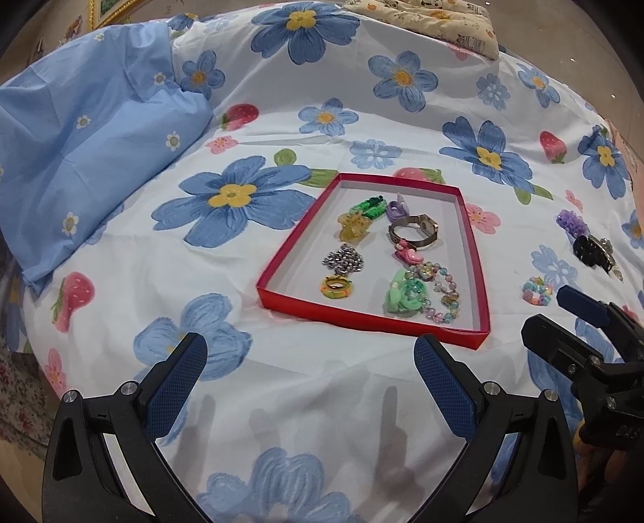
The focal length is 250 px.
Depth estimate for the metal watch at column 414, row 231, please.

That's 311 millimetres.

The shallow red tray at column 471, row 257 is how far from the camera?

About 243 millimetres from the camera.

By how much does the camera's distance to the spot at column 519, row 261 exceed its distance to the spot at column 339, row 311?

It's 54 millimetres farther away.

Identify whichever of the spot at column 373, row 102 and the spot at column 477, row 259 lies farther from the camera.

My answer is the spot at column 373, row 102.

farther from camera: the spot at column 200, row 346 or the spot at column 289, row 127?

Looks like the spot at column 289, row 127.

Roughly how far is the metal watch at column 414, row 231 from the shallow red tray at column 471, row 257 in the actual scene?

Estimated: 89 millimetres.

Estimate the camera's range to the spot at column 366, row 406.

Its depth is about 124 millimetres.

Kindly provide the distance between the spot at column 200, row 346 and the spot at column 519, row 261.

The distance is about 369 millimetres.

